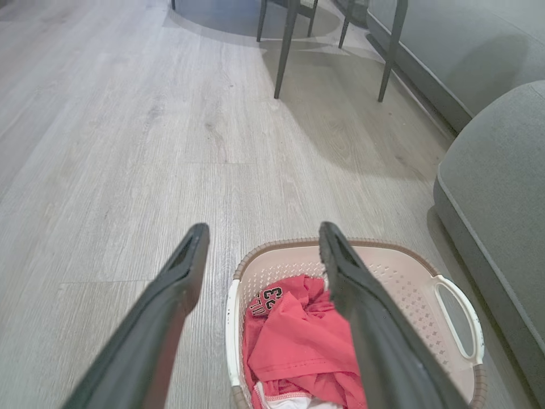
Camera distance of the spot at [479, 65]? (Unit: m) 0.766 m.
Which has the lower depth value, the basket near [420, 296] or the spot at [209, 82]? The basket near [420, 296].
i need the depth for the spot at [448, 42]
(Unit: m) 0.879 m.
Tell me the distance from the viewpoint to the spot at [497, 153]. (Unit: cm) 45.0 cm.
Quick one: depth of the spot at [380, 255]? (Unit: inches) 17.1 in.
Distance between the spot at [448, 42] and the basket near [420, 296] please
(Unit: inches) 35.4 in.
